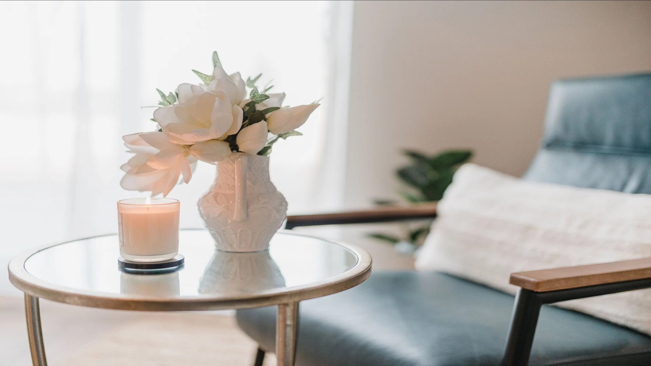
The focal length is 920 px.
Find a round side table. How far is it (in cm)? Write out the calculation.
Position in the image: (191, 281)
Opposite edges: (14, 284), (368, 273)
Apparent size = √((368 - 14)² + (284 - 273)²) = 354 px
True size ≈ 48.3 cm
Depth = focal length × true size / apparent size = 920 × 48.3 / 354 = 125.5 cm
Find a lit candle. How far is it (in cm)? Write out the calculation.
Position in the image: (148, 228)
Opposite edges: (147, 261), (149, 198)
Apparent size = √((149 - 147)² + (261 - 198)²) = 63 px
True size ≈ 8.7 cm
Depth = focal length × true size / apparent size = 920 × 8.7 / 63 = 127.0 cm
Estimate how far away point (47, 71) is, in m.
2.09
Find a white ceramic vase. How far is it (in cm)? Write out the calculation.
Position in the image: (243, 204)
Opposite edges: (241, 250), (244, 154)
Apparent size = √((244 - 241)² + (250 - 154)²) = 96 px
True size ≈ 14.2 cm
Depth = focal length × true size / apparent size = 920 × 14.2 / 96 = 136.1 cm
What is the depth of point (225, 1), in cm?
227.4
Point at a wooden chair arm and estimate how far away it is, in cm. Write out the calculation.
Position in the image: (366, 215)
Opposite edges: (286, 224), (435, 209)
Apparent size = √((435 - 286)² + (224 - 209)²) = 150 px
True size ≈ 29.6 cm
Depth = focal length × true size / apparent size = 920 × 29.6 / 150 = 181.5 cm
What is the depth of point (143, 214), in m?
1.26
